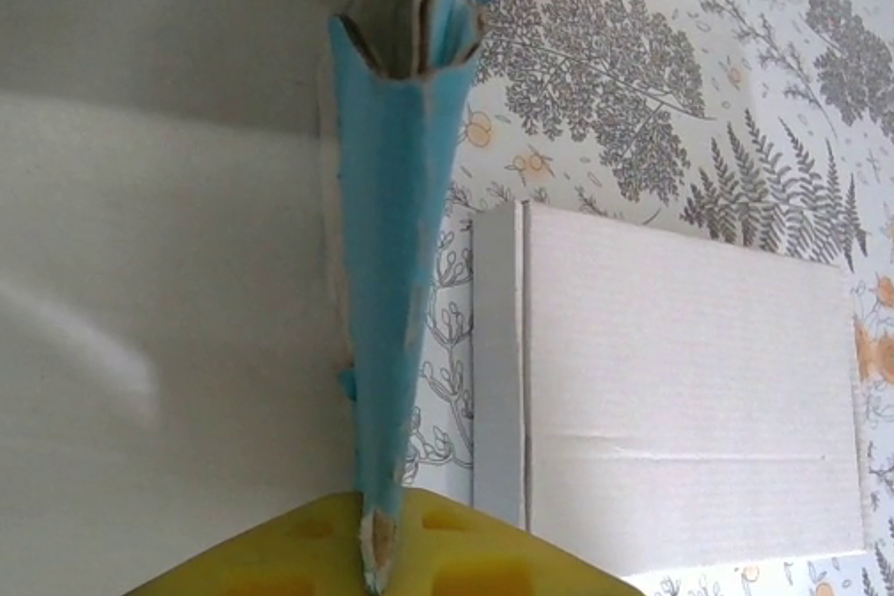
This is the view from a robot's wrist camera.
Bucketing x into two bins where bin 0 is the left half, which does the box at column 664, row 375 fall in, column 0 or column 1?
[1] column 0
[2] column 1
=> 2
Which vertical rule-of-thirds line is the box at column 664, row 375 farther from: right or left?
[1] right
[2] left
=> 2
